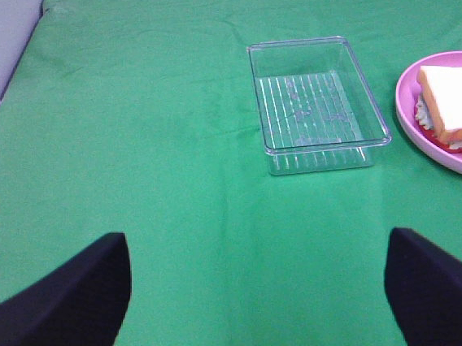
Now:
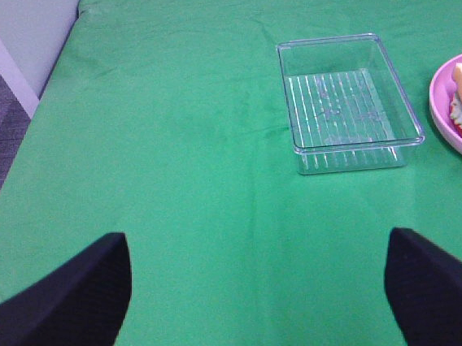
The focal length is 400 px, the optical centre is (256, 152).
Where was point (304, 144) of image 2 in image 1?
[275, 145]
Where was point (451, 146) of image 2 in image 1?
[416, 146]
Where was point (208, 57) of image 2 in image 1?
[178, 57]
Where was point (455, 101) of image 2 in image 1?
[419, 102]
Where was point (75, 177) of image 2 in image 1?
[39, 180]
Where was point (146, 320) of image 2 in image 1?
hidden
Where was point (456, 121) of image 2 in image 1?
[421, 122]
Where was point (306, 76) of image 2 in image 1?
[276, 78]
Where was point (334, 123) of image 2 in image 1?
[305, 125]
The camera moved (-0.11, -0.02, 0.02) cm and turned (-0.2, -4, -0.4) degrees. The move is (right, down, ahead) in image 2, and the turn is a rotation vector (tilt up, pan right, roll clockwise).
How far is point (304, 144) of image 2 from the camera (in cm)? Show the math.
Same point in image 1: (275, 145)
Lens distortion: small
Without the rotation = (275, 145) rotated by (0.2, 4, 0.4) degrees = (303, 144)
Disparity in x = 303 - 304 = -1 px, too small to triangulate
Depth by eye ~ 47.2 cm
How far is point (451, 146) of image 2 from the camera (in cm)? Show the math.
Same point in image 1: (416, 146)
Lens distortion: small
Without the rotation = (416, 146) rotated by (0.2, 4, 0.4) degrees = (449, 146)
Disparity in x = 449 - 451 = -2 px, too small to triangulate
Depth by eye ~ 45.9 cm
